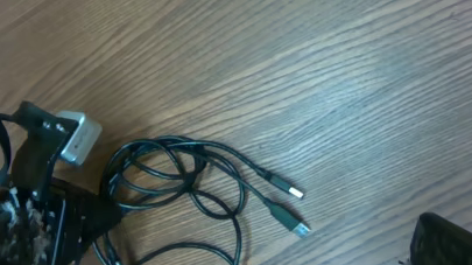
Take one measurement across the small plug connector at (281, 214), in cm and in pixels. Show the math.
Real size ~ 4.4 cm
Edges: (268, 204), (306, 234)
Size in pixels = sqrt((306 - 268)**2 + (234 - 204)**2) = 48 px
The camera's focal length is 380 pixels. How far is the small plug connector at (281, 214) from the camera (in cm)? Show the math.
Depth = focal length * real size / size in pixels = 380 * 4.4 / 48 = 34.8 cm
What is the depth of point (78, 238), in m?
0.31
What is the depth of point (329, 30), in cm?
37.2
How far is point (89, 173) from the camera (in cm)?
43.4
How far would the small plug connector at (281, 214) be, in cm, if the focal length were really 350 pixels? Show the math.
Depth = focal length * real size / size in pixels = 350 * 4.4 / 48 = 32.1 cm
